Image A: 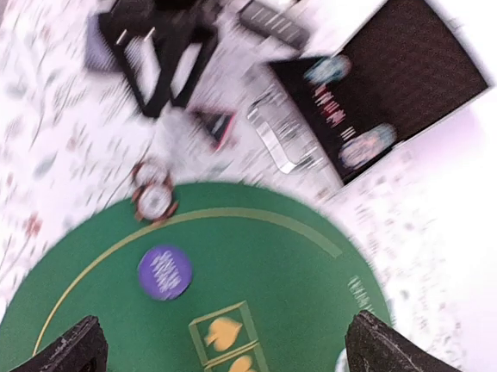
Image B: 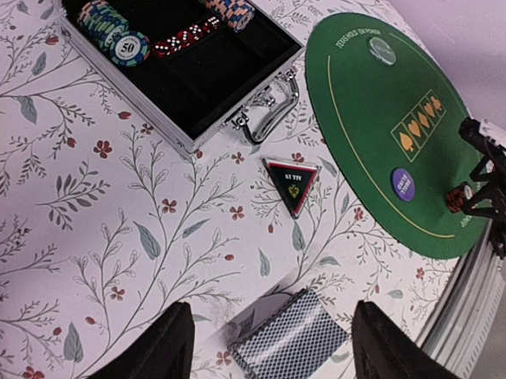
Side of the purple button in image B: right.
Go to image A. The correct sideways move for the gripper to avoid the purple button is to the right.
